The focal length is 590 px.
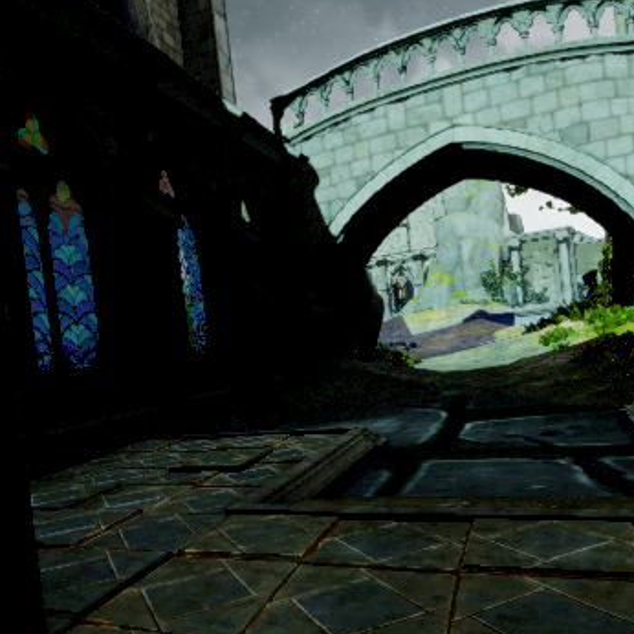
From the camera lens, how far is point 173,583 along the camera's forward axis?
2.88 metres

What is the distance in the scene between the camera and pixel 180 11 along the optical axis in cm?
1663

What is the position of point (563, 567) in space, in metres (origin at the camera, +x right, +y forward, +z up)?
(1.09, 2.67, -1.13)

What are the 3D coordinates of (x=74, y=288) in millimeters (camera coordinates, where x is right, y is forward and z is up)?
(-8681, 20210, 981)

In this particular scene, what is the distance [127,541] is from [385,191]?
496 inches

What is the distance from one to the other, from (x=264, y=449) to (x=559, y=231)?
47361mm

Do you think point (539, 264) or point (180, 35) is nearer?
point (180, 35)

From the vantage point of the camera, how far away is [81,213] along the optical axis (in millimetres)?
8835

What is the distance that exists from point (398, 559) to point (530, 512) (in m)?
0.91

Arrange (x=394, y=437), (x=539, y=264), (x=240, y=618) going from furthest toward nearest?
1. (x=539, y=264)
2. (x=394, y=437)
3. (x=240, y=618)

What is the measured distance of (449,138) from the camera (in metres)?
14.4

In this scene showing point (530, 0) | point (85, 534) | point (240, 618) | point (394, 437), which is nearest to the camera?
point (240, 618)

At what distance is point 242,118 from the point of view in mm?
11852

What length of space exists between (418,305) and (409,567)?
1850 inches

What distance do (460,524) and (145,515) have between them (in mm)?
2262

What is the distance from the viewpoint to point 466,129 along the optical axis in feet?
46.9

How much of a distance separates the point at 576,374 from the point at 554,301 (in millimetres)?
39809

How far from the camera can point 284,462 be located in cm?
564

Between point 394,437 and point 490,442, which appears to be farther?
point 394,437

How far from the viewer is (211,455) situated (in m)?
6.06

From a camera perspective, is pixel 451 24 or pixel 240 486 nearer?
pixel 240 486

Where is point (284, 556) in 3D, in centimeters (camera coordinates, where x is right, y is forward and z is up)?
(-18, 309, -130)

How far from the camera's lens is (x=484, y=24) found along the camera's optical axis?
14.4 meters
